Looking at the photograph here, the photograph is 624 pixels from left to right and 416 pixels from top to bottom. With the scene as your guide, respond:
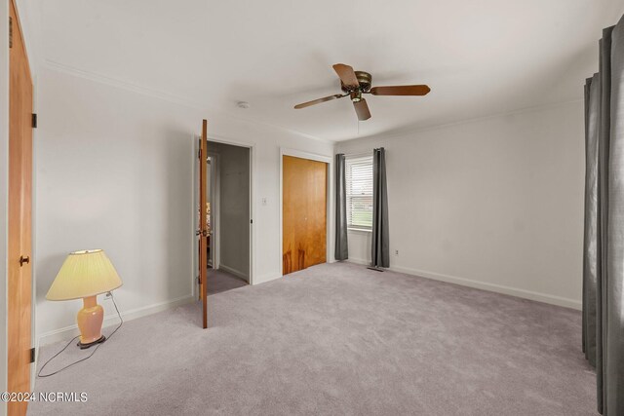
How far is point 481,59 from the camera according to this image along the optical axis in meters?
2.29

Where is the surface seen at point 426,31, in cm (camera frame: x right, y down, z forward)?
(78, -121, 192)

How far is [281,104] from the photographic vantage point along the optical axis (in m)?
3.33

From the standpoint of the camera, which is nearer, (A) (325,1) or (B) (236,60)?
(A) (325,1)

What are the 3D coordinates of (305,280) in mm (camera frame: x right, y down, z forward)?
(-96, 1089, 4223)

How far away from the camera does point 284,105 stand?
336 cm

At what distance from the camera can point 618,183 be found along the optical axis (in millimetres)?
1319

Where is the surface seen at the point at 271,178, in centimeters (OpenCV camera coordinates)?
(-61, -44, 423)

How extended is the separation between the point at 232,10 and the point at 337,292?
3136 millimetres

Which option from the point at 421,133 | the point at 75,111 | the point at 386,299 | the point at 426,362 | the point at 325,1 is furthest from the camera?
the point at 421,133

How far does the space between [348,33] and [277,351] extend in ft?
7.97

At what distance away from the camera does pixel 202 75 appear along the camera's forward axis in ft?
8.55

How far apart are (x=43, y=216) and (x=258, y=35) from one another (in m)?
2.28

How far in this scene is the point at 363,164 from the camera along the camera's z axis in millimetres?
5234

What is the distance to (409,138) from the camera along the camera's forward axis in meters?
4.57

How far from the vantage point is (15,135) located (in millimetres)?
1258

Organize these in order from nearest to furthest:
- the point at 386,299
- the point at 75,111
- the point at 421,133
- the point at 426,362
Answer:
the point at 426,362 < the point at 75,111 < the point at 386,299 < the point at 421,133

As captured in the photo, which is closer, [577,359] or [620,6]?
[620,6]

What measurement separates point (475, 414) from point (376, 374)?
23.4 inches

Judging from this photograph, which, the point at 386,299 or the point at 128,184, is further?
the point at 386,299

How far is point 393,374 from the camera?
6.38 feet

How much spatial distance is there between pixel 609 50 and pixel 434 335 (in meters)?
2.28

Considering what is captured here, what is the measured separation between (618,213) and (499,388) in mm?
1260
